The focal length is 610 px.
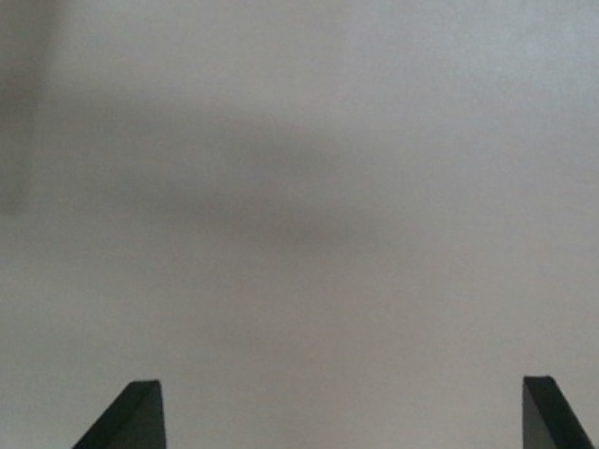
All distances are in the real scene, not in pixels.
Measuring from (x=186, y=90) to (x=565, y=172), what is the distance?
1.185 feet

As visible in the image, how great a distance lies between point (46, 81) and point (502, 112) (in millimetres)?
432

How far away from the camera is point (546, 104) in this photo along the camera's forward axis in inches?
20.58

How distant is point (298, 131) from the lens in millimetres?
572

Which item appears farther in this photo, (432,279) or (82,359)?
(82,359)

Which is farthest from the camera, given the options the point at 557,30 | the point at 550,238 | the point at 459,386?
the point at 459,386

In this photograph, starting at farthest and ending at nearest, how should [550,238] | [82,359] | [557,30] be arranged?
1. [82,359]
2. [550,238]
3. [557,30]

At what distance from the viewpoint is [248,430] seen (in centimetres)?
65.6

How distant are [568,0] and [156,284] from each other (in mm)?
474

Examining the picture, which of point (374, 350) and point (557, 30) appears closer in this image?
point (557, 30)

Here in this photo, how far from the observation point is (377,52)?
0.54m

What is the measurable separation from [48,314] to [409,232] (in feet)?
1.23

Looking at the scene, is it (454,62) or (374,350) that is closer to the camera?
(454,62)

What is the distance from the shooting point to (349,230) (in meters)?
0.59

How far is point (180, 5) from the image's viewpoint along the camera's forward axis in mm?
565

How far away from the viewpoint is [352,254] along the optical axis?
1.938 feet

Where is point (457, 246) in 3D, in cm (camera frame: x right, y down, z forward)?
(15.1, 2.1, 56.9)

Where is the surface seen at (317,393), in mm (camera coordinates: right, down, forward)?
(21, 168, 632)

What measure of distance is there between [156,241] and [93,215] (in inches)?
2.65

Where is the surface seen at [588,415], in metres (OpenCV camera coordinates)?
(0.285, 0.189, 0.584)

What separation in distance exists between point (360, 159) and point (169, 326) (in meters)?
0.26

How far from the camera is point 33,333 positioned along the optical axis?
2.210 ft

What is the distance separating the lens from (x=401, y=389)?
0.61 metres
